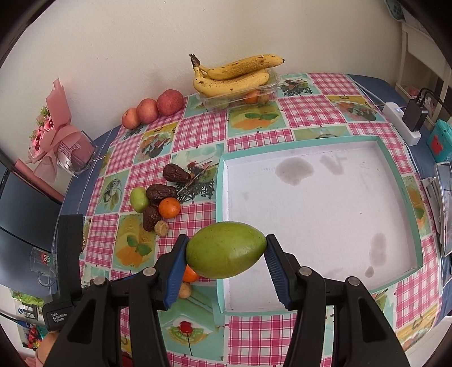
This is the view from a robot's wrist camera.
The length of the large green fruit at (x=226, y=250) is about 5.2 cm.
